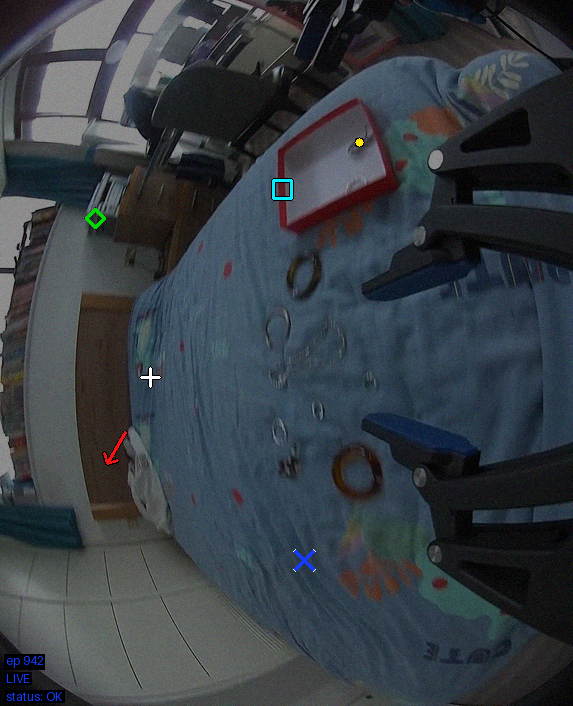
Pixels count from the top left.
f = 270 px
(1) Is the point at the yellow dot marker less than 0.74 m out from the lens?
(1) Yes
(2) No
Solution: (1)
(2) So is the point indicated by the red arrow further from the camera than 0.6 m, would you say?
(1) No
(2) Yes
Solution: (2)
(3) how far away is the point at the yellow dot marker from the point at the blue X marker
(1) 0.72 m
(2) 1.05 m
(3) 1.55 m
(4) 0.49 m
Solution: (1)
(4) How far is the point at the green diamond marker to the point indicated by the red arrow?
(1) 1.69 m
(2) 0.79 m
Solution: (1)
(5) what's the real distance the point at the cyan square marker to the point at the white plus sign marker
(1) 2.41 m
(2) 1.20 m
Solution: (2)
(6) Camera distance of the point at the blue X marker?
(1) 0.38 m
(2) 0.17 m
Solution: (1)
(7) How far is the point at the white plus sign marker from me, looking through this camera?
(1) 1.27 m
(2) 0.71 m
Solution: (1)
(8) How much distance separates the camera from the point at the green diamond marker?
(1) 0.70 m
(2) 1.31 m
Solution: (2)
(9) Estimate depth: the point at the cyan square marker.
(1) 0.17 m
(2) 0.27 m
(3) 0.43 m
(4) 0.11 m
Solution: (3)
